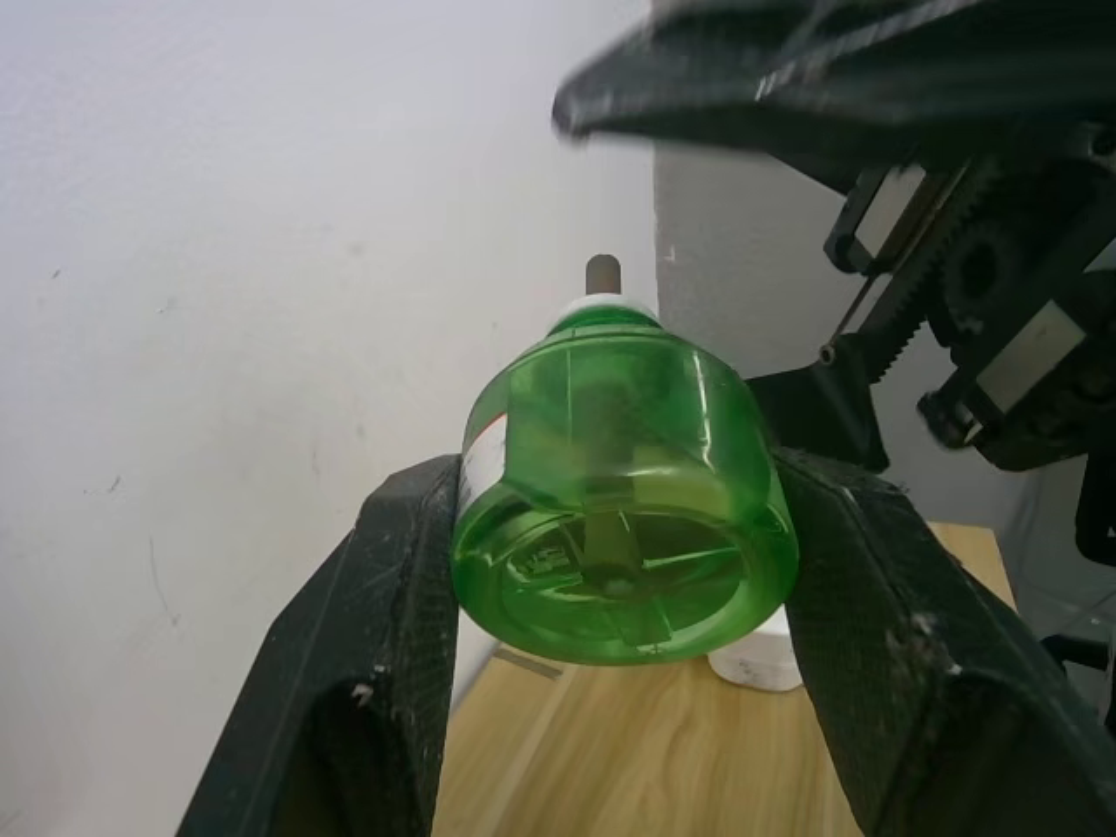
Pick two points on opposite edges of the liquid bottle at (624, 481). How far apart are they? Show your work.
True size ≈ 3.9 cm
Edge pixels: (462, 464), (786, 499)
Apparent size = √((786 - 462)² + (499 - 464)²) = 326 px
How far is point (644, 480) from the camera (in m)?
0.07
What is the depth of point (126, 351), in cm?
20.8
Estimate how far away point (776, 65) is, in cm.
6.4
